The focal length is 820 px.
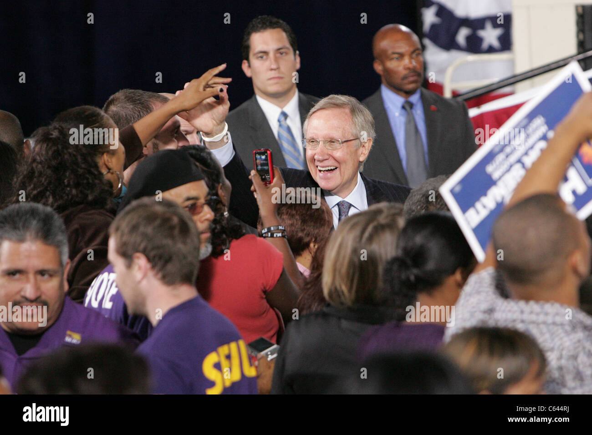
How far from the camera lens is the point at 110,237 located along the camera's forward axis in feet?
7.07

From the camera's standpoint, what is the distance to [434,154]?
4559 millimetres

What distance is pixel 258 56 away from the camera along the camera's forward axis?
4570 mm

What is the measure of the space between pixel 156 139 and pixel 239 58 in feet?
8.36

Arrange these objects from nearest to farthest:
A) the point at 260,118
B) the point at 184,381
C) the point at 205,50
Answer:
1. the point at 184,381
2. the point at 260,118
3. the point at 205,50

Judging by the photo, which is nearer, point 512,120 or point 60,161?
point 512,120

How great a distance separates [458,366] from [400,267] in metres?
0.50

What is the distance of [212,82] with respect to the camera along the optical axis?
11.0ft

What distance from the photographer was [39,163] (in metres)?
2.96

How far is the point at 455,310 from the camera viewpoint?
201 cm

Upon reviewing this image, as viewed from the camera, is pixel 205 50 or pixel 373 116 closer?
pixel 373 116

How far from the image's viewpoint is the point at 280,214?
10.8ft

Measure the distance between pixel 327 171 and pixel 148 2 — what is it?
9.92 feet

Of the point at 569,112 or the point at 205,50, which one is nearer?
the point at 569,112

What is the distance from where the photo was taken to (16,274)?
2.36 meters

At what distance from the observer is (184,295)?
6.88 ft

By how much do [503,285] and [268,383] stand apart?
0.86 metres

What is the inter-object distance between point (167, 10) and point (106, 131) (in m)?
3.32

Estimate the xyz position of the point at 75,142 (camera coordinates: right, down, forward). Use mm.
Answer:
(-804, -273, 3000)

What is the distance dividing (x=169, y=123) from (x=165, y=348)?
2.11 meters

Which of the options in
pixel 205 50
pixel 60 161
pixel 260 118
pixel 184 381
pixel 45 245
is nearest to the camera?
pixel 184 381

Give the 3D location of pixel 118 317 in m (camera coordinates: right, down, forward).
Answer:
(-0.55, 0.31, 2.54)

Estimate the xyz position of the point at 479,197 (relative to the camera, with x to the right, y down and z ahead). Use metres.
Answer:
(0.50, -0.05, 2.23)
